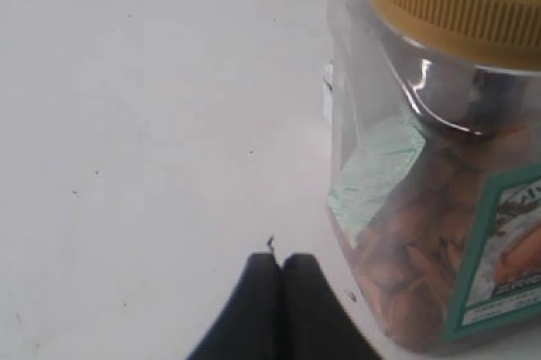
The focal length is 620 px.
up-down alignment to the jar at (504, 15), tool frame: 4.7 cm up
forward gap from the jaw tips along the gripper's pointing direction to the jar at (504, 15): 3.8 cm
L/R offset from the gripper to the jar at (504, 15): 4.9 cm to the right
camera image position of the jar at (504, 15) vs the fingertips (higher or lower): higher
